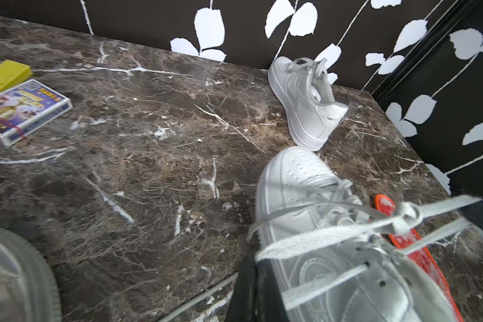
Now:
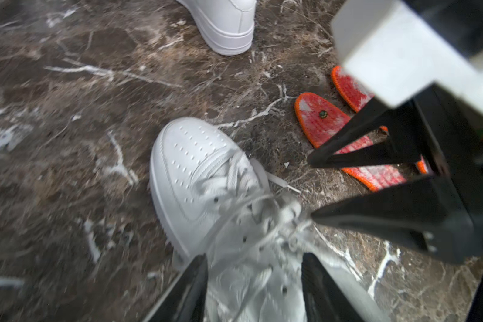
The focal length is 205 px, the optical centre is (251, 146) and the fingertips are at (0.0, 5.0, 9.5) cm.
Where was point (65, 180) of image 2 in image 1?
[179, 173]
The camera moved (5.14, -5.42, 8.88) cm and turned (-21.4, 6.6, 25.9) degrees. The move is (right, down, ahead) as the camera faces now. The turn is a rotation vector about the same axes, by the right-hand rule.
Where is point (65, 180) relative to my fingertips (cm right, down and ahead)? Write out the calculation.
In image 1: (179, 173)
Lens distortion: small
Corrected for the turn = (179, 173) rotated by (21.4, -6.6, -25.9) degrees = (155, 133)
Disparity in x = 155 - 65 = 90 px
Pixels from centre = 155 - 251 = -96 px
Depth = (focal length * move right - pixels from centre * move ahead) / disparity = (205 * 5.14 - (-96) * 8.88) / 90 = (1053.7 - (-852.48)) / 90 = 1906.18 / 90 = 21.2 cm
Right of the camera ≈ -19.3 cm
Down from the camera ≈ 3.3 cm
From the fingertips = (right, down, depth) - fingertips = (-19.3, 3.3, 21.2) - (0.0, 5.0, 9.5) = (-19.3, -1.7, 11.7) cm
Is that point where the fingertips would close? no
